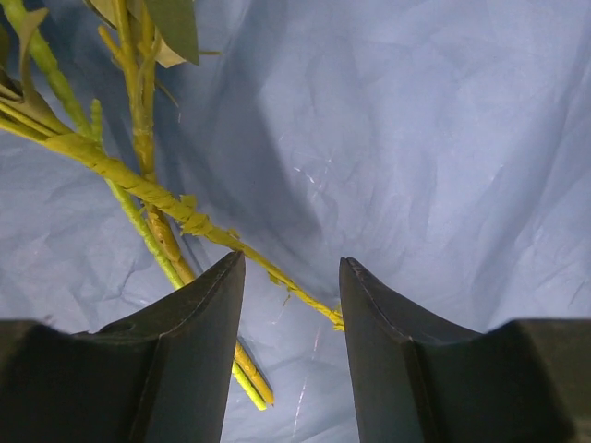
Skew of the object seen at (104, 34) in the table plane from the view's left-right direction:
64 deg
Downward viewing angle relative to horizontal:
62 deg
